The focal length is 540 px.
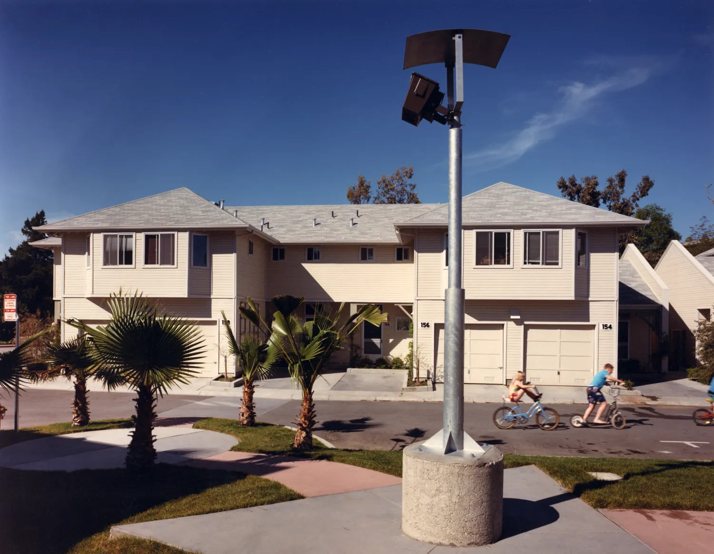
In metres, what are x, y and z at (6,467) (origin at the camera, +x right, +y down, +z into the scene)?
(-5.72, 3.10, 8.83)

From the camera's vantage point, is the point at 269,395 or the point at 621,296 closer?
the point at 269,395

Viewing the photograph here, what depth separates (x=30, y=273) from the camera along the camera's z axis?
4397 cm

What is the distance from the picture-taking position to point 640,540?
568 centimetres

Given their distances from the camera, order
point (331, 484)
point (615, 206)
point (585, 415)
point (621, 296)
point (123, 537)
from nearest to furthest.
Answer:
point (123, 537) → point (331, 484) → point (585, 415) → point (621, 296) → point (615, 206)

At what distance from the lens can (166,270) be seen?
21.7m

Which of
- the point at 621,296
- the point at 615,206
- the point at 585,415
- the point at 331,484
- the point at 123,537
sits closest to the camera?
the point at 123,537

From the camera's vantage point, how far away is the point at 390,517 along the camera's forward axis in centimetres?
627

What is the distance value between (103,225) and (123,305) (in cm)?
1577

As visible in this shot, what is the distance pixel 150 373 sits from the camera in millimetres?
7672

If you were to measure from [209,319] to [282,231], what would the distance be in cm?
676

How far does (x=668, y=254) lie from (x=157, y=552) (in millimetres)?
29312

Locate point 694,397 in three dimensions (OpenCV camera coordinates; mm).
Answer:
(12027, 4272, 19281)

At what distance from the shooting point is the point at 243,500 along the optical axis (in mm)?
6867

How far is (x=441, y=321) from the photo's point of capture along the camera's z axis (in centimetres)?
2159

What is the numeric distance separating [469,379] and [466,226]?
611 centimetres

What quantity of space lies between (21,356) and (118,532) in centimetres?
344

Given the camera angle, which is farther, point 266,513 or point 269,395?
point 269,395

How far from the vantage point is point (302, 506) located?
6652mm

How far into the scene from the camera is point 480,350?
70.4ft

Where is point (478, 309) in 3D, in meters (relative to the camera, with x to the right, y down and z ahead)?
(4.77, 1.28, 21.33)

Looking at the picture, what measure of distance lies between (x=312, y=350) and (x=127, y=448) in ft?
12.5

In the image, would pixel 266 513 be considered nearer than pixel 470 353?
Yes
